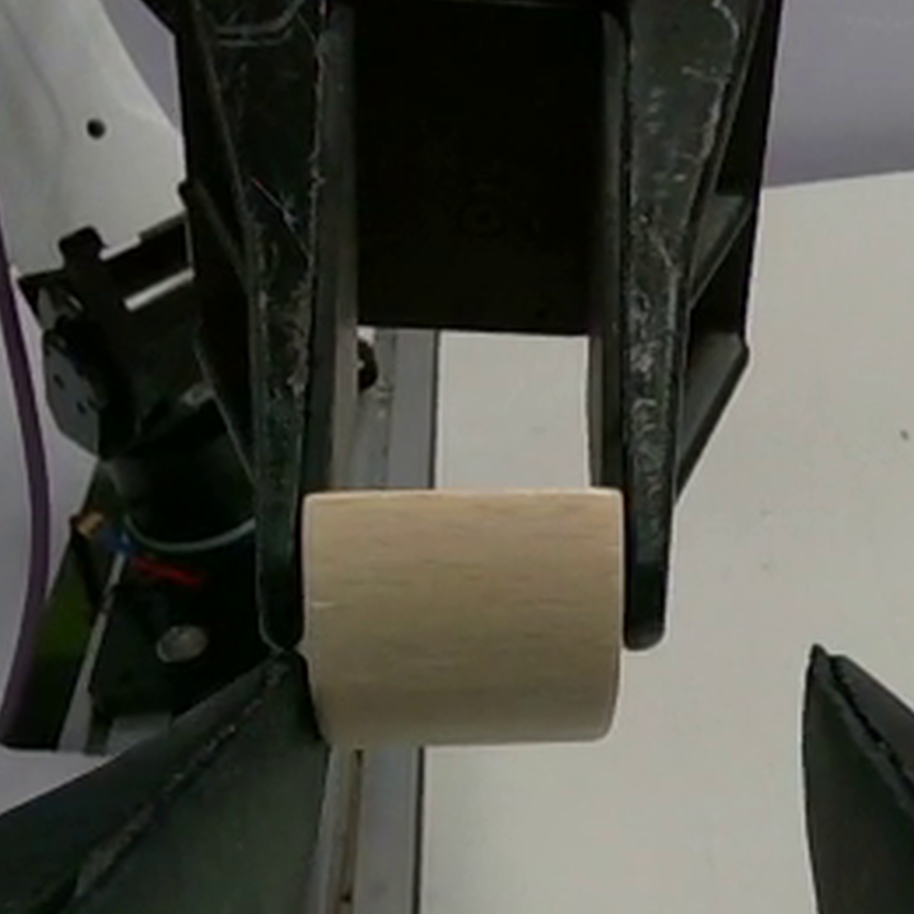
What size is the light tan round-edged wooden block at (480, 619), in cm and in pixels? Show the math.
True size ≈ 3.0 cm
Edges: (306, 619), (621, 619)
Apparent size = 621 − 306 = 315 px
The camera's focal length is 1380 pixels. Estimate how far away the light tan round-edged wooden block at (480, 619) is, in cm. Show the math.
Distance from the camera = focal length × true size ÷ apparent size = 1380 × 3.0 ÷ 315 = 13.1 cm
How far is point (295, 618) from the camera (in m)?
0.141
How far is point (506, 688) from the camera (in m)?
0.133
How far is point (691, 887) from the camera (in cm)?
43.4
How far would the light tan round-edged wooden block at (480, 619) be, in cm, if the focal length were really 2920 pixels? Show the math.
Distance from the camera = focal length × true size ÷ apparent size = 2920 × 3.0 ÷ 315 = 27.8 cm
